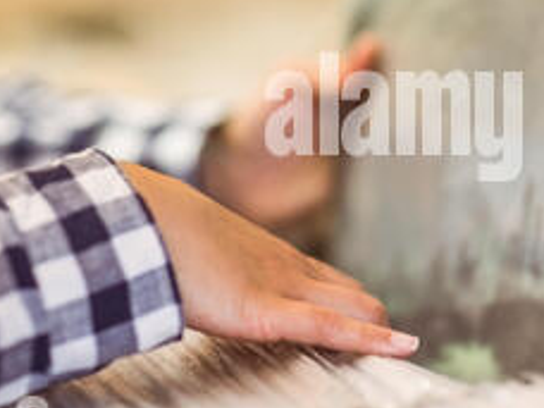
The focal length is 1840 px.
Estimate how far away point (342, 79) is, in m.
1.381
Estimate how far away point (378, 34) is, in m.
1.404
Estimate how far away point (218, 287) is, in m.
1.040
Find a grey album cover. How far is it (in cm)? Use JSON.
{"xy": [497, 99], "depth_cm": 117.4}
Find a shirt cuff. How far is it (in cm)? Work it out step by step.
Pixel: (96, 263)
Endpoints: (63, 158), (120, 356)
Span in pixels = √((120 - 63)² + (356 - 158)²) = 206 px
Real span ≈ 11.5 cm
Depth = focal length × real span / span in pixels = 1840 × 11.5 / 206 = 102.7 cm
